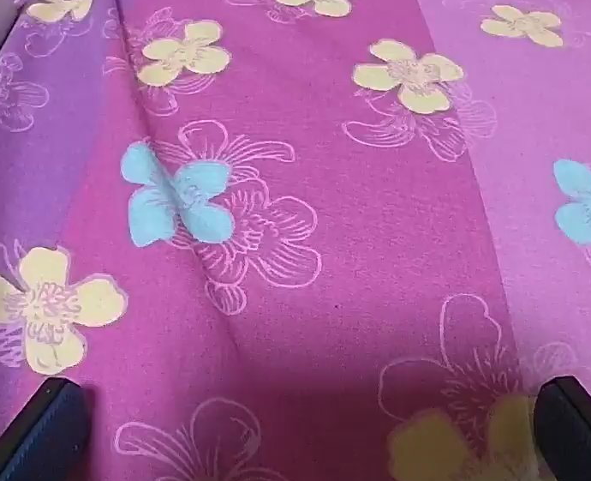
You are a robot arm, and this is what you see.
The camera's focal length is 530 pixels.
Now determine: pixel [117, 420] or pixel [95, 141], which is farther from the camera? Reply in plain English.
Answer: It would be pixel [95, 141].
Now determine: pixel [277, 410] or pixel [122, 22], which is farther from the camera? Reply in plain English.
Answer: It would be pixel [122, 22].
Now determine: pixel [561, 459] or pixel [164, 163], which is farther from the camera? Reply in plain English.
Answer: It would be pixel [164, 163].
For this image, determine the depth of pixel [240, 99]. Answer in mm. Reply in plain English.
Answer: 170 mm from the camera.
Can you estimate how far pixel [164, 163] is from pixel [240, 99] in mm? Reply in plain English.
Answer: Just about 36 mm.
